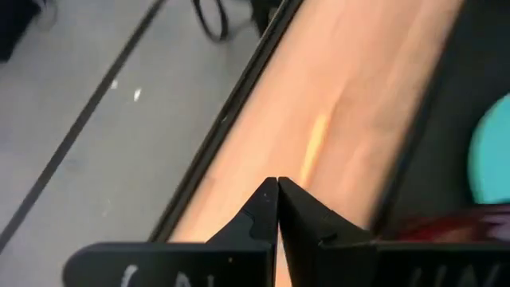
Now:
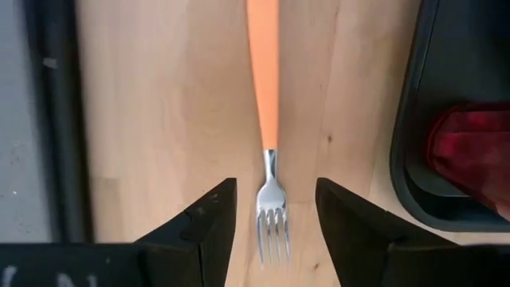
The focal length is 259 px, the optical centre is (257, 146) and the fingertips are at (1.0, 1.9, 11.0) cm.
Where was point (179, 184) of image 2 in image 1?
[246, 183]
